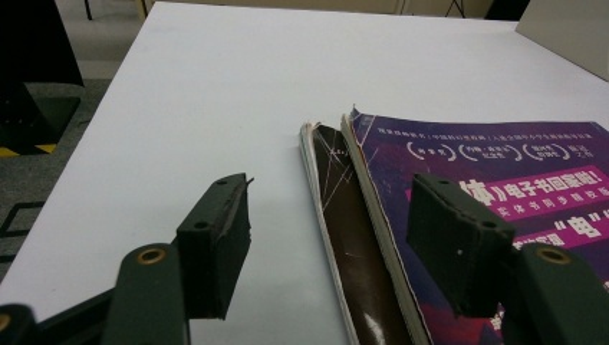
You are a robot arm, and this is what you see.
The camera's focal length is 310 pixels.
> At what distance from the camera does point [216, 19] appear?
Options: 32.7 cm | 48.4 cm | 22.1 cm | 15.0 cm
32.7 cm
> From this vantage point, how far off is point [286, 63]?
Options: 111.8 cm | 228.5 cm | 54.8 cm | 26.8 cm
26.8 cm
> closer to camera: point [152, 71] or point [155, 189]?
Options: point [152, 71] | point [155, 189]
point [155, 189]
